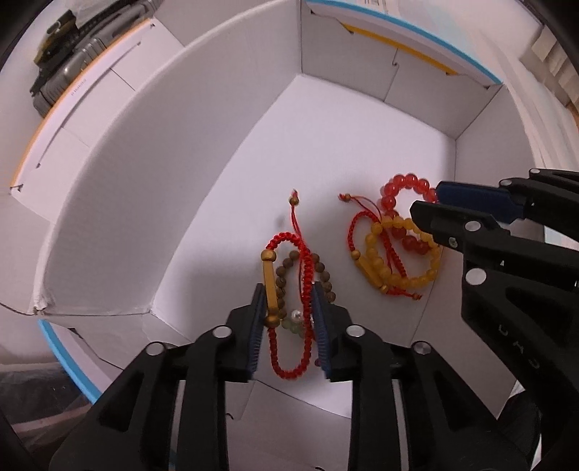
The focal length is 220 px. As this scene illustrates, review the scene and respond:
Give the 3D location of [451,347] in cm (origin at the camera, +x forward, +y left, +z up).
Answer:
(10.5, -11.0, -7.3)

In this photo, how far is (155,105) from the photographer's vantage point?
0.311 feet

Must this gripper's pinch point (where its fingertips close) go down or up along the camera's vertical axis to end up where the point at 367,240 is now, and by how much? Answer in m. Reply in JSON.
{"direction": "up", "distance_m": 0.033}

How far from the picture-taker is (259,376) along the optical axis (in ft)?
0.50

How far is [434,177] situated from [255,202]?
0.18m

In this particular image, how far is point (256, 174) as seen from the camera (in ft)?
0.64

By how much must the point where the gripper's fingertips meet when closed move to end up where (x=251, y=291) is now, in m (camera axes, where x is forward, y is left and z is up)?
(0.040, 0.028, -0.008)

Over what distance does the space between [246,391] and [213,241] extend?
0.12 metres

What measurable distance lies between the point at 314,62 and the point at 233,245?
0.764ft

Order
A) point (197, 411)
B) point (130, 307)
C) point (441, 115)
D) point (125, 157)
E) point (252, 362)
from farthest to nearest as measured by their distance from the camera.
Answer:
point (441, 115) > point (130, 307) > point (125, 157) > point (252, 362) > point (197, 411)

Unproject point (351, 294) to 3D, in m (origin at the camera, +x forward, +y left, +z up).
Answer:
(0.167, -0.050, -0.045)

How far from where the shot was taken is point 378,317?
0.16m

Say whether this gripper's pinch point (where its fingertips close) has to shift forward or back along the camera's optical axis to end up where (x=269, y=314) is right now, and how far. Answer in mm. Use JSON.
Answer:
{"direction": "back", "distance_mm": 22}

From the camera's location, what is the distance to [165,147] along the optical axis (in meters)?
0.12

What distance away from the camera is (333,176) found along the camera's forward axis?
0.19 m

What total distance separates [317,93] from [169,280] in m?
0.25

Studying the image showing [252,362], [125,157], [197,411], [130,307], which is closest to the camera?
[197,411]

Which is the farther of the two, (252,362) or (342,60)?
(342,60)

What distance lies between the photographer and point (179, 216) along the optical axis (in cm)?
16.6

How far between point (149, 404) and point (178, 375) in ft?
0.08

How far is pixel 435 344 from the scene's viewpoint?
12.4cm

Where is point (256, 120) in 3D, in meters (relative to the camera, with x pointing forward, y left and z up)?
(0.207, 0.032, 0.122)

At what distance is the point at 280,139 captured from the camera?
0.20 meters

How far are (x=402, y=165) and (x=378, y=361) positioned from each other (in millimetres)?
195

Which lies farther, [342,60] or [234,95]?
[342,60]

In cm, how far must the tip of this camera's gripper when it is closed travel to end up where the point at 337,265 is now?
6.0

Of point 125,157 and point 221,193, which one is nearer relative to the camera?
point 125,157
